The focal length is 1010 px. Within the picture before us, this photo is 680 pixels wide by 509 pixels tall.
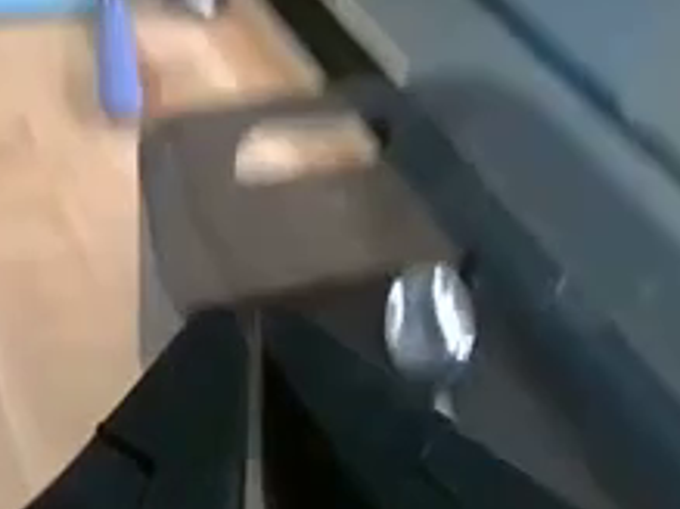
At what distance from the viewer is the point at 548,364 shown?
0.359m

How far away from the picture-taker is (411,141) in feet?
1.105

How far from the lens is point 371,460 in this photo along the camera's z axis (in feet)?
0.238

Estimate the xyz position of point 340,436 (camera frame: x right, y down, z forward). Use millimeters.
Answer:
(0, 13, 76)

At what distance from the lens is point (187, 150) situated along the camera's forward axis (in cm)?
29.4

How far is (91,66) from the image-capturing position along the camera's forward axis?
43.8 cm

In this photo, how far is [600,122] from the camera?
214.4cm

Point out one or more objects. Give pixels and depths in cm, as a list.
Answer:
- grey bin (305, 231): 34.0 cm

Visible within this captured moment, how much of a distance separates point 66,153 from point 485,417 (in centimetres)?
18.6

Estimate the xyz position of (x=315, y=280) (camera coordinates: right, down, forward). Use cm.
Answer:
(-1.0, 0.9, 35.8)

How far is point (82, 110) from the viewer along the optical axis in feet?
1.359

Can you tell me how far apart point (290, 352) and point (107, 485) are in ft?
0.097

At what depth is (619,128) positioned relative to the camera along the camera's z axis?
2139mm
